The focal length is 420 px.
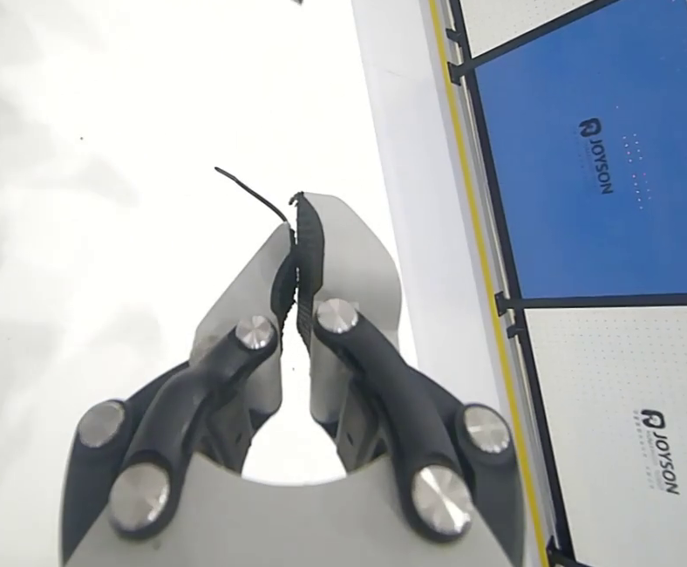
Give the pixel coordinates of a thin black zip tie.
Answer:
(255, 195)

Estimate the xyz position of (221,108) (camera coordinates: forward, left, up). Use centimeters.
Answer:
(34.9, 11.3, 16.8)

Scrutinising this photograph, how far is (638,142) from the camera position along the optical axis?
1.789 meters

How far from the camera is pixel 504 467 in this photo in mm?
71

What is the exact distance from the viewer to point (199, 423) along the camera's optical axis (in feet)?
0.239

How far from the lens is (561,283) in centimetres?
205.4

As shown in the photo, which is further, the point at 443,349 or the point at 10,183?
the point at 443,349

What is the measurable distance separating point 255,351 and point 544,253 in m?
2.258

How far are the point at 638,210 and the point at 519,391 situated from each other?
102.9cm

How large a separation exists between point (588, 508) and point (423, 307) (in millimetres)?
1242

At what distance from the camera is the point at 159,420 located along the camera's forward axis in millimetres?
69

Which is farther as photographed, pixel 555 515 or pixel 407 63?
pixel 555 515

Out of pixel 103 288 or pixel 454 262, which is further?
pixel 454 262

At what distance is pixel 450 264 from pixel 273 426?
168.0 centimetres

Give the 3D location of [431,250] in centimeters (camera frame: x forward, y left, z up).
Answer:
(183.8, -40.4, 16.3)

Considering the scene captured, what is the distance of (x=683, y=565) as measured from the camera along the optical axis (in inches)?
73.51

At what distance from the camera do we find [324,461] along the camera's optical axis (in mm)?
424

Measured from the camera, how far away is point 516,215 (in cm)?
216.2
